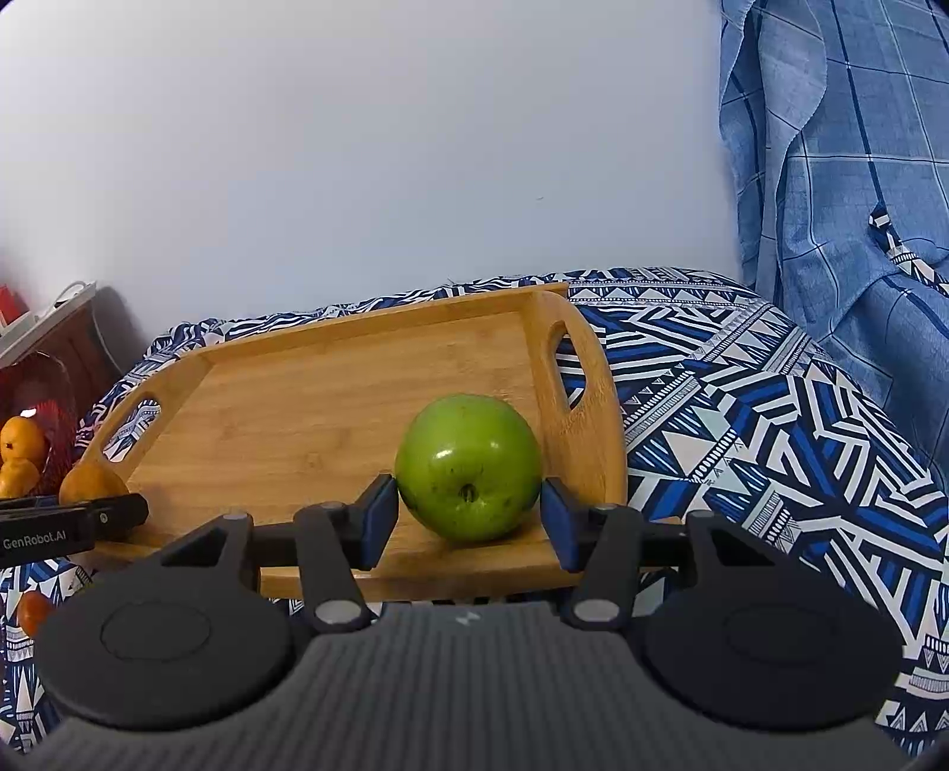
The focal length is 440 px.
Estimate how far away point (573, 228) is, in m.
0.493
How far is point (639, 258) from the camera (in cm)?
50.7
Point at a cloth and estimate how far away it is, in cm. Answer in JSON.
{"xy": [792, 137], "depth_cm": 29.5}
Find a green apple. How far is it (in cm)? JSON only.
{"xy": [469, 454], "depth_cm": 13.1}
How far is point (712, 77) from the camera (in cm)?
37.2
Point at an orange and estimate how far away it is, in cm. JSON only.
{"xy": [100, 486], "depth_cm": 17.8}
